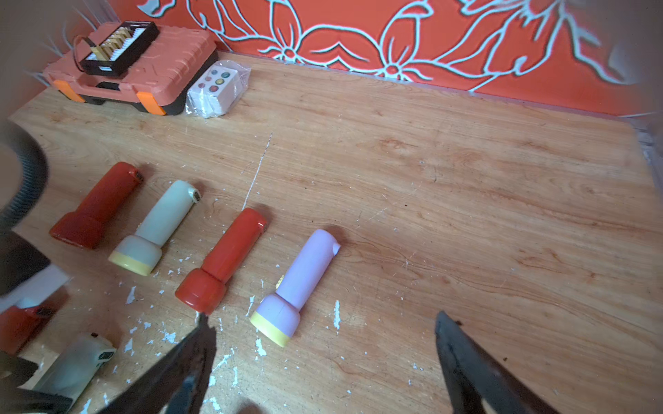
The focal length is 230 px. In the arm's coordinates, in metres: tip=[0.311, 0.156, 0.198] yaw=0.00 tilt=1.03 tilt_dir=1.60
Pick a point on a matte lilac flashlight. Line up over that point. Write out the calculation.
Matte lilac flashlight: at (275, 318)
Going straight down, the gripper lands at: (333, 350)
Offset right in the image ≈ -0.056 m
Offset up in the image ≈ 0.024 m
Image right, in the arm's axes = (cos(yaw), sin(yaw)) = (cos(0.00), sin(0.00)) = (1.000, 0.000)
Image up, in the arm's axes = (-sin(yaw), cos(yaw)) = (0.000, 1.000)
Move = offset right × image right + offset up × image up = -0.056 × (1.000, 0.000) + 0.024 × (0.000, 1.000) = (-0.056, 0.024) m
Goal = tip + move = (0.311, 0.156) + (-0.056, 0.024) = (0.255, 0.180) m
Distance to move = √((-0.056)² + 0.024²) = 0.061 m
Lined up already (within 0.02 m)? 0.061 ≥ 0.02, so no
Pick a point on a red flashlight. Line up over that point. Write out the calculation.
Red flashlight: at (201, 291)
Going straight down, the gripper lands at: (333, 350)
Offset right in the image ≈ -0.141 m
Offset up in the image ≈ 0.049 m
Image right, in the arm's axes = (cos(yaw), sin(yaw)) = (cos(0.00), sin(0.00)) = (1.000, 0.000)
Image up, in the arm's axes = (-sin(yaw), cos(yaw)) = (0.000, 1.000)
Move = offset right × image right + offset up × image up = -0.141 × (1.000, 0.000) + 0.049 × (0.000, 1.000) = (-0.141, 0.049) m
Goal = tip + move = (0.311, 0.156) + (-0.141, 0.049) = (0.170, 0.205) m
Distance to move = √((-0.141)² + 0.049²) = 0.149 m
Lined up already (within 0.02 m)? 0.149 ≥ 0.02, so no
